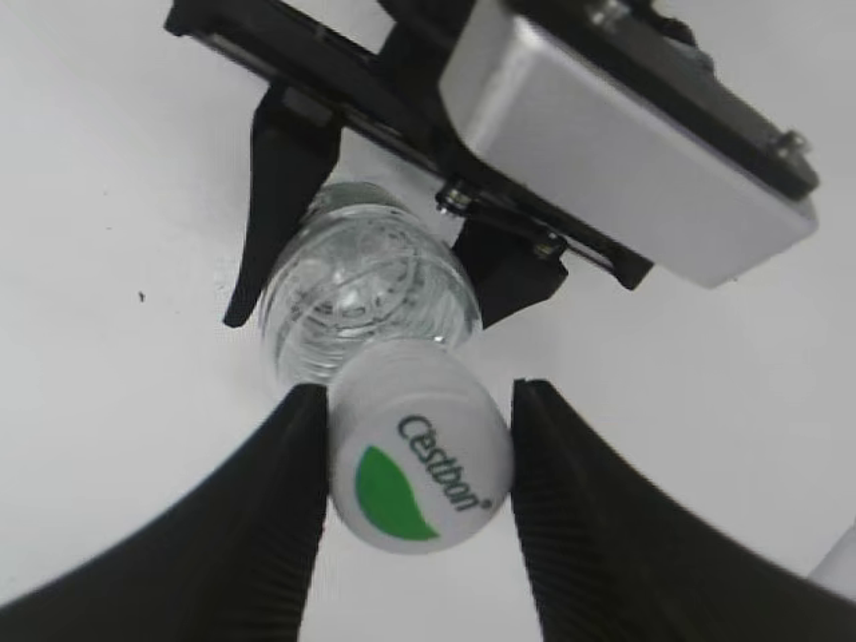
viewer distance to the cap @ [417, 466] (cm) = 10.2
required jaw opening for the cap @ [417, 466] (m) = 0.029
